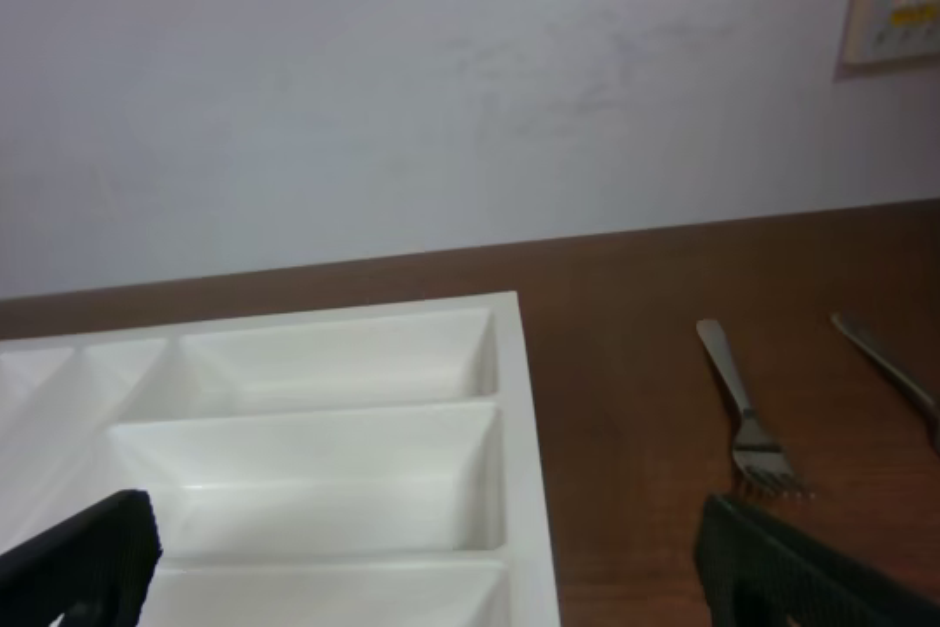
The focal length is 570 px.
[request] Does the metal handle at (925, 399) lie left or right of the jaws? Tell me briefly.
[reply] Right, judging by the image.
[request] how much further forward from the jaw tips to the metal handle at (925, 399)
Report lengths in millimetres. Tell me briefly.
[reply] Approximately 207 mm.
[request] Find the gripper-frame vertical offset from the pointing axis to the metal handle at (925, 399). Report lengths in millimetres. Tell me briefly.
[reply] Move 112 mm down.
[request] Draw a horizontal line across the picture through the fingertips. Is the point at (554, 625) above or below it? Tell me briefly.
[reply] The point at (554, 625) appears below the fingertips in the picture.
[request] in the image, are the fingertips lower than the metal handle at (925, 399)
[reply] Yes.
